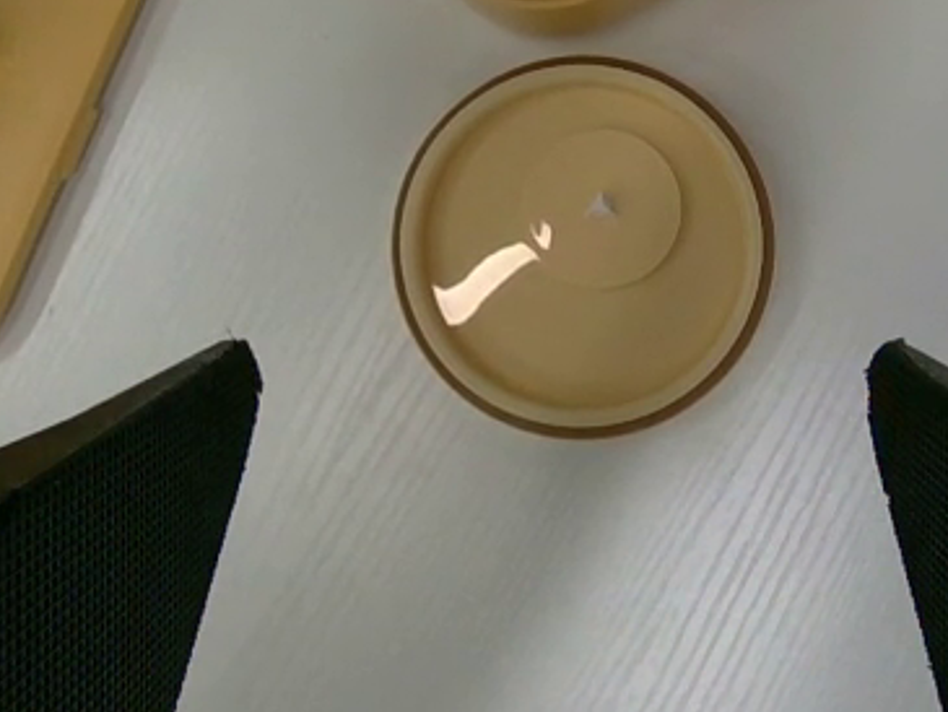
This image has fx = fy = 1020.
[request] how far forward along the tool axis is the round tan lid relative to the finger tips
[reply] 0.111 m
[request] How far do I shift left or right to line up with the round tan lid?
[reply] 0.005 m to the right
